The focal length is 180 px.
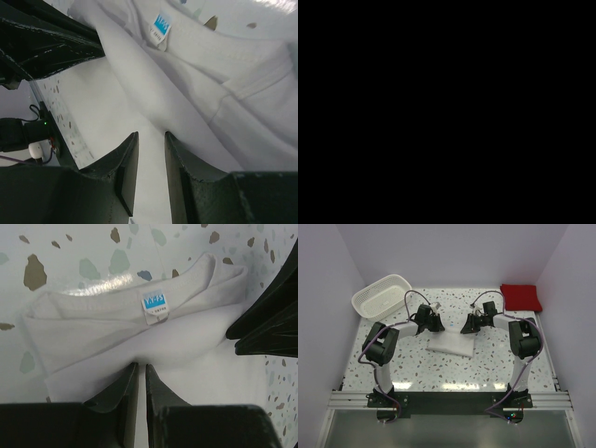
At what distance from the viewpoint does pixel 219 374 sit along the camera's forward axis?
226mm

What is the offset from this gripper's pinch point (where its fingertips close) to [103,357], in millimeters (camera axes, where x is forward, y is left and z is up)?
(6, 33, 8)

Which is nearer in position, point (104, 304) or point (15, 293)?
point (15, 293)

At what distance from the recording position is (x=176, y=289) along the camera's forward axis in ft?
0.64

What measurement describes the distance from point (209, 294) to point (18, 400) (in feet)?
0.68

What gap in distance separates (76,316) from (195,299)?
12.7 centimetres

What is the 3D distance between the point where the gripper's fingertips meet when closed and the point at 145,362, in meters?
0.02

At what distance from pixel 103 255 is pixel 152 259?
0.158ft

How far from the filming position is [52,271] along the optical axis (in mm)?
136

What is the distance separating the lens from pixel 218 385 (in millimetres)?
226

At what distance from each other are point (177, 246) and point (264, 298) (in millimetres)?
104

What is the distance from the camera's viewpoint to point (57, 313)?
0.448 feet

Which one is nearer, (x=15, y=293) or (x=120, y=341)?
(x=15, y=293)

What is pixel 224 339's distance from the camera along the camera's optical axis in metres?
0.23

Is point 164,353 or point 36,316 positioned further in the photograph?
point 164,353

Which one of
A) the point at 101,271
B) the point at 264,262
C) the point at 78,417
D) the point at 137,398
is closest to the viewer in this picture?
the point at 78,417

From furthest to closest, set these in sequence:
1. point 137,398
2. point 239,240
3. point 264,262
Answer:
point 264,262, point 239,240, point 137,398

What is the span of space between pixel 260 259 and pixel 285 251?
0.08m

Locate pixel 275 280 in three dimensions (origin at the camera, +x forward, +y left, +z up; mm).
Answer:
(179, -123, 56)

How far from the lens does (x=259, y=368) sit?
275mm

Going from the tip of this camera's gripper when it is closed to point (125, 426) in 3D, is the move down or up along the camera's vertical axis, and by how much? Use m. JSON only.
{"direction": "down", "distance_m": 0.017}

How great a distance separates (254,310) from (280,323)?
0.03m

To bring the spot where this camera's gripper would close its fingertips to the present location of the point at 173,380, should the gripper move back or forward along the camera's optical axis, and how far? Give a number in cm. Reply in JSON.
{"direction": "forward", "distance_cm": 4.6}

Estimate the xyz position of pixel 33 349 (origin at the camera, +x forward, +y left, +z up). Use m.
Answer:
(0.133, 0.088, -0.009)

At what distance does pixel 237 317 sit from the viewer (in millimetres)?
217

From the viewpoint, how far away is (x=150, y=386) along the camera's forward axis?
95 mm

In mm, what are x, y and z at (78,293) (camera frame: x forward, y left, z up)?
(146, 59, 36)
